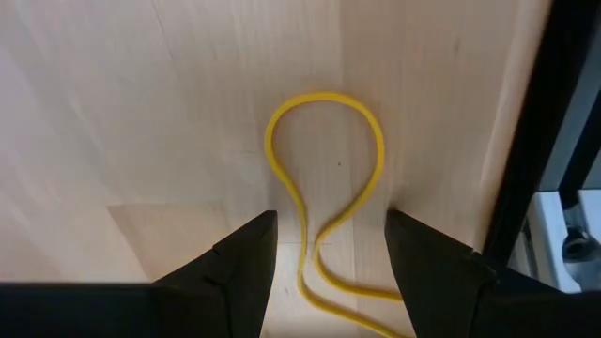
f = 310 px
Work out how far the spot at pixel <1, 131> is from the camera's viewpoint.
~4.1 inches
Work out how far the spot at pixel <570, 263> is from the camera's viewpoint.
~3.7 inches
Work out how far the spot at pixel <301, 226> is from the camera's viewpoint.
~4.6 inches
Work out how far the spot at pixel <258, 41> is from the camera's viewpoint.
~3.2 inches
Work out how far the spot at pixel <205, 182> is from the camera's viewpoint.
~4.3 inches
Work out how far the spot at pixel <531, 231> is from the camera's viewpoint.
~4.0 inches
